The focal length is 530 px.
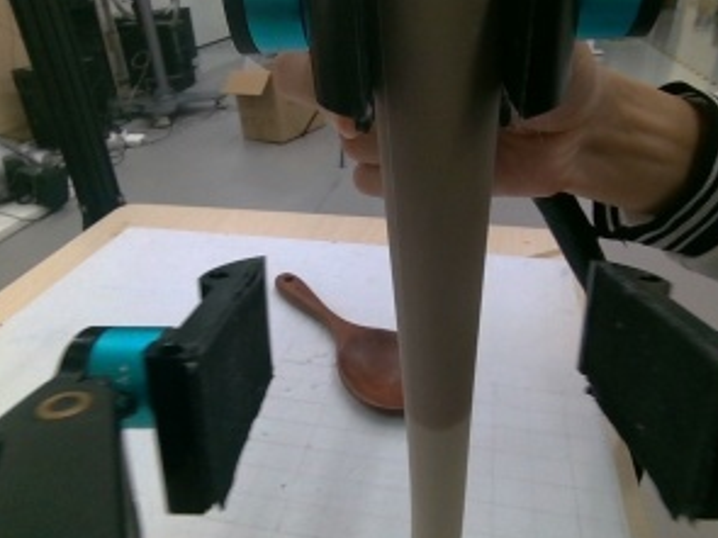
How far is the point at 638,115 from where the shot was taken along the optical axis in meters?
0.213

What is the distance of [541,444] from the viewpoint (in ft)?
1.112

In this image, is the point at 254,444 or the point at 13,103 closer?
the point at 254,444

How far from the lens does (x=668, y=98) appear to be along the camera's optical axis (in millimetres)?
218

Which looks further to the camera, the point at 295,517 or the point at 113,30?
the point at 113,30

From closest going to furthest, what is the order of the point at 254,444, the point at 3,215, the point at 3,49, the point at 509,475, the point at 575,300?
the point at 509,475 → the point at 254,444 → the point at 575,300 → the point at 3,215 → the point at 3,49

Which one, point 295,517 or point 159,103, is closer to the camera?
point 295,517

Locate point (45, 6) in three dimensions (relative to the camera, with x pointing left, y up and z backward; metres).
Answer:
(0.679, 0.569, -1.157)

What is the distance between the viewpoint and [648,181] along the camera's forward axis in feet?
0.735

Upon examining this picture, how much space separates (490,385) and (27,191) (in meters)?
2.338

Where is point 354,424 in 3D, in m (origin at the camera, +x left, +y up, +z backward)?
(0.003, -0.106, -0.360)

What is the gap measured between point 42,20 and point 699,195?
135.8 cm

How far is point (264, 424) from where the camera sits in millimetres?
362

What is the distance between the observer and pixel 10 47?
2.887 meters

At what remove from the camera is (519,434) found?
1.135 ft

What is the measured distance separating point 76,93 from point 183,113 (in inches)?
92.26

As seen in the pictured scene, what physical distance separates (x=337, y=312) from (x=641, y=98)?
313 mm

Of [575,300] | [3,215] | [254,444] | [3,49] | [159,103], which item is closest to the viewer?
[254,444]

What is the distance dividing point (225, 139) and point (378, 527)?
2897 millimetres

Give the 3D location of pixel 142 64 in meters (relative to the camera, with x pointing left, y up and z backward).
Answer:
(1.444, 1.366, -3.564)

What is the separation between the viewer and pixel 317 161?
2607 millimetres

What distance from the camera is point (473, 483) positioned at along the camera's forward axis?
1.038ft

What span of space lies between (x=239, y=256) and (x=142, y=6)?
344.7 cm
